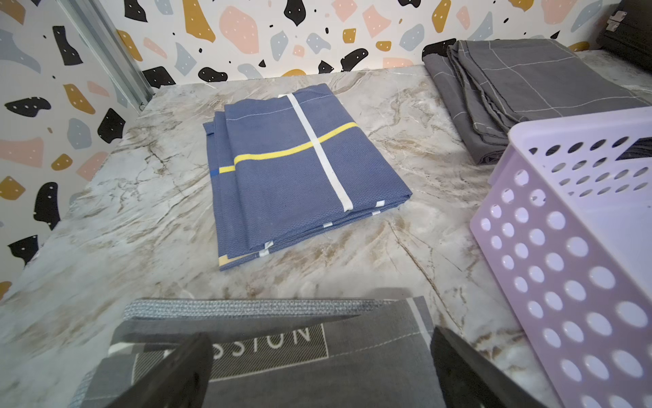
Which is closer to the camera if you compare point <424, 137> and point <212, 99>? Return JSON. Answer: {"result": "point <424, 137>"}
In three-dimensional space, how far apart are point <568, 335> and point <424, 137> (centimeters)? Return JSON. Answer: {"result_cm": 20.3}
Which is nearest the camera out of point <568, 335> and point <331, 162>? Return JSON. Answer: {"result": "point <568, 335>"}
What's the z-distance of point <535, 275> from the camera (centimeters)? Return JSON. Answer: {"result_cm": 13.5}
